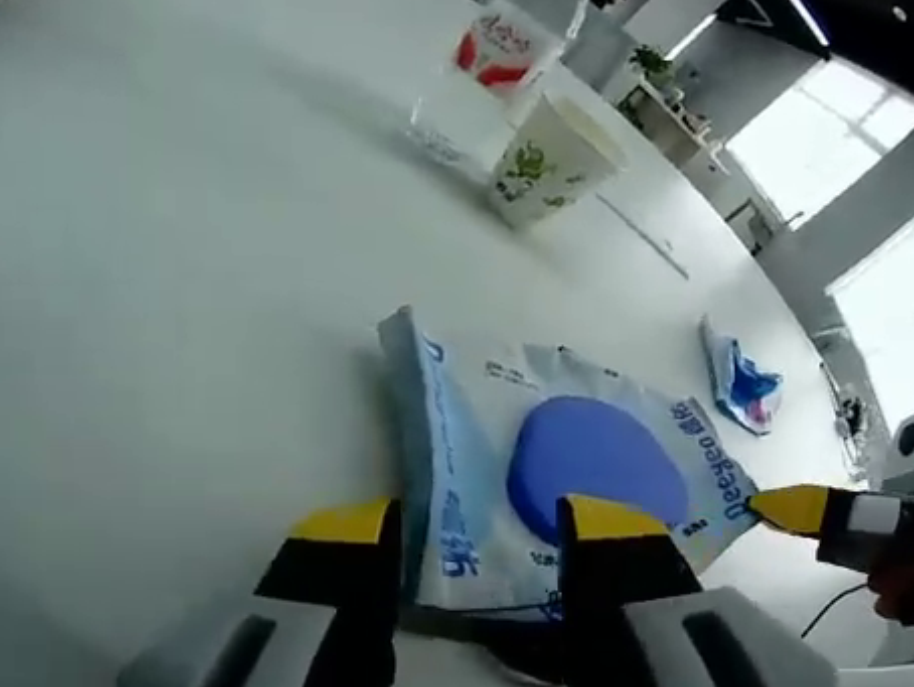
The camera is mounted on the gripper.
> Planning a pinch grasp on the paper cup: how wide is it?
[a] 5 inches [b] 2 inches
[b] 2 inches
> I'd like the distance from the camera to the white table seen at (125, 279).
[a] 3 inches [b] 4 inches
[b] 4 inches
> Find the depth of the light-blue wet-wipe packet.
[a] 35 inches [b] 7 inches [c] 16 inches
[b] 7 inches
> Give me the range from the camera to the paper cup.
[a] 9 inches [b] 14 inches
[a] 9 inches
